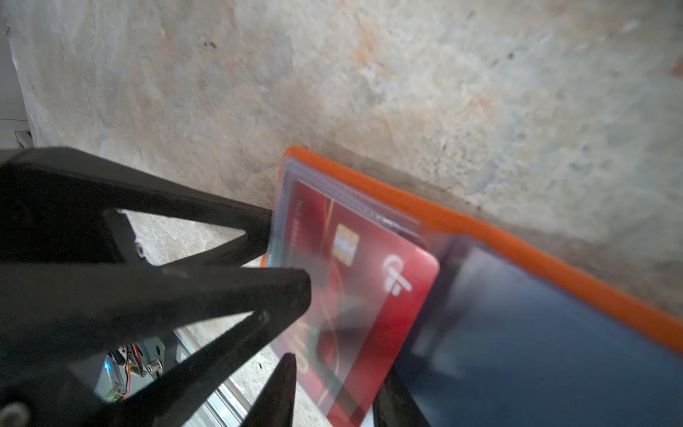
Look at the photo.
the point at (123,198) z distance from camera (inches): 3.0
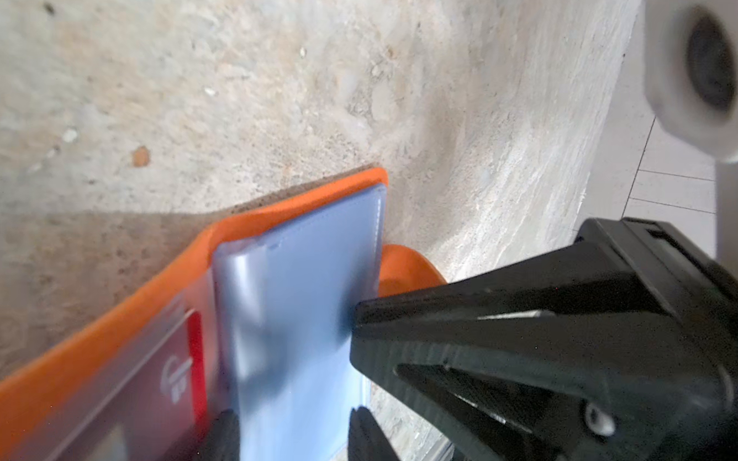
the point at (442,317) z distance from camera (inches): 4.9
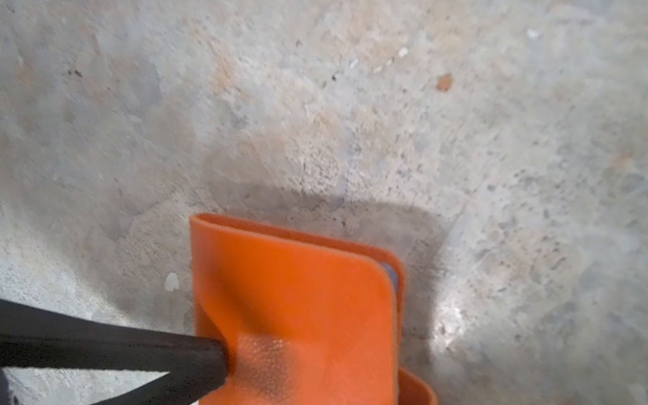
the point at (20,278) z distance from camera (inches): 8.8
